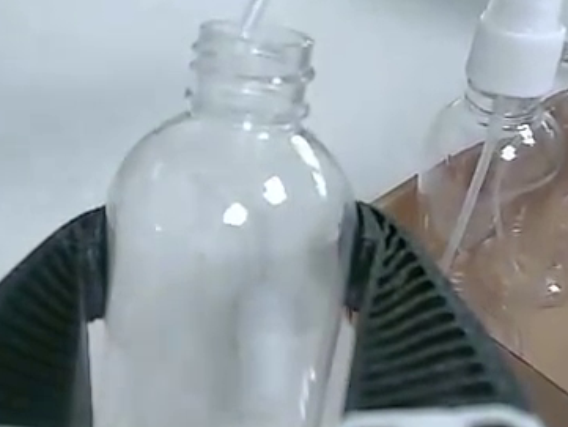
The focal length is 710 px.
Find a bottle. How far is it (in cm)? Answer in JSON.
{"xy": [228, 211], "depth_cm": 11.7}
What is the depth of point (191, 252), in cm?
11.8
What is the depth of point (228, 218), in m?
0.117
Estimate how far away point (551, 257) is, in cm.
27.4
